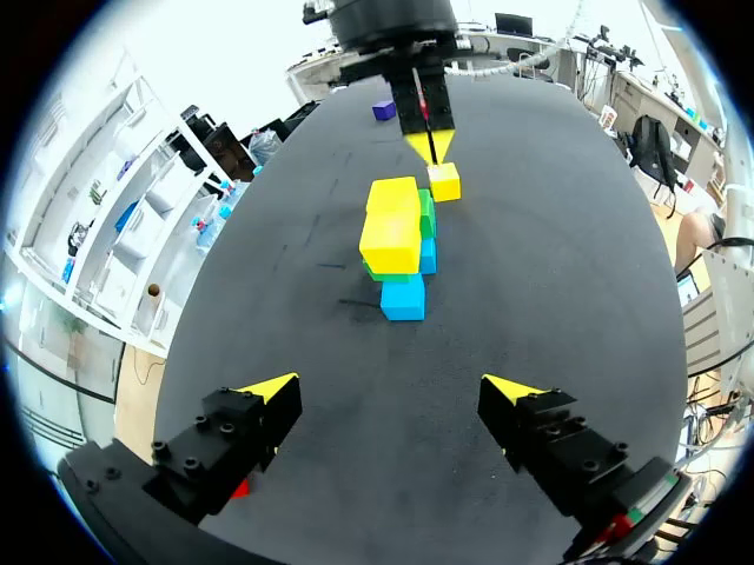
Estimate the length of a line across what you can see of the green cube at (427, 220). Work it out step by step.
True span ≈ 4.1 cm
Endpoints: (426, 188), (428, 238)
Span in pixels = √((428 − 426)² + (238 − 188)²) = 50 px
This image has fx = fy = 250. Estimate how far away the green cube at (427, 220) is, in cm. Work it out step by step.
Distance = focal length × true span / span in pixels = 250 × 4.1 / 50 = 20.5 cm
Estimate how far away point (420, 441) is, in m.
0.163
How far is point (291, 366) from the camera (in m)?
0.215
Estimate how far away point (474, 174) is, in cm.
27.0
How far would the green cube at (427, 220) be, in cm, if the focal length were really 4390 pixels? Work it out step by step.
Distance = focal length × true span / span in pixels = 4390 × 4.1 / 50 = 360.0 cm
